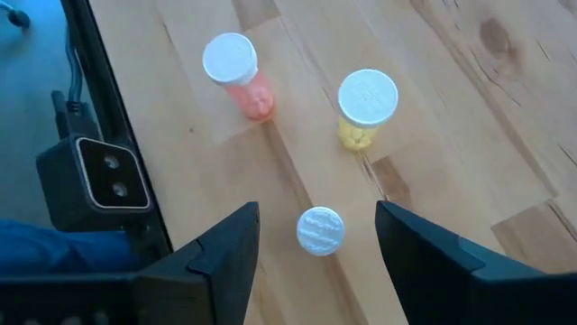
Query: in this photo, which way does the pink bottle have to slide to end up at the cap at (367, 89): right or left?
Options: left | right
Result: right
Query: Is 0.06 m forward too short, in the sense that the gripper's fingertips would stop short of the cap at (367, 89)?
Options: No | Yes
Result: No
